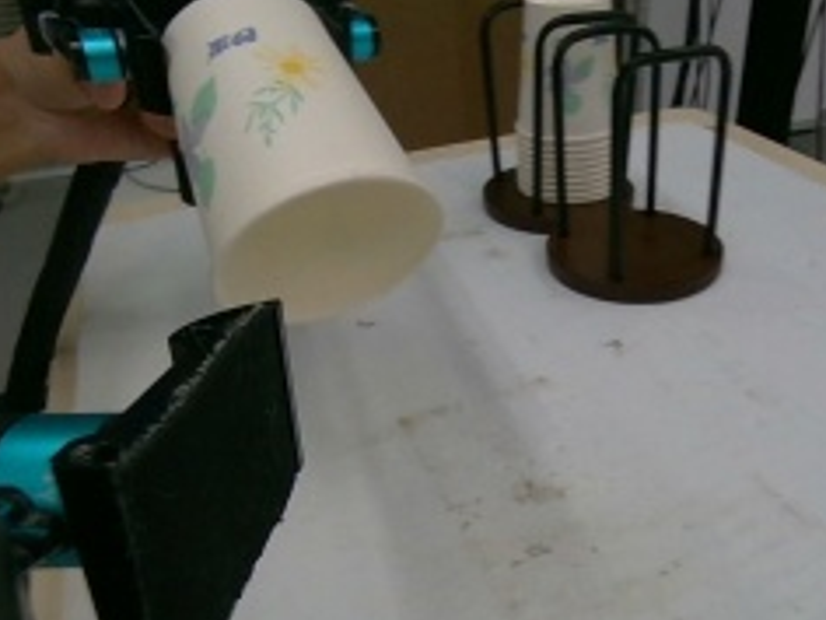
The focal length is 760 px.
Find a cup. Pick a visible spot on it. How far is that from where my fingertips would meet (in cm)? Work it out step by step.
Where the fingertips would meet: at (587, 429), depth ≈ 11.2 cm
Cup: at (320, 211), depth ≈ 18.2 cm
Ahead = object depth - fingertip depth = 18.2 - 11.2 = 7.0 cm
Right of the fingertips ≈ -5.8 cm
Down from the fingertips ≈ -4.8 cm
Distance = sqrt(ahead^2 + right^2 + down^2) = sqrt(7.0^2 + (-5.8)^2 + (-4.8)^2) = 10.3 cm
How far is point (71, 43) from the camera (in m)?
0.23
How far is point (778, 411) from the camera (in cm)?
34.6
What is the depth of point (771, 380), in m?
0.37
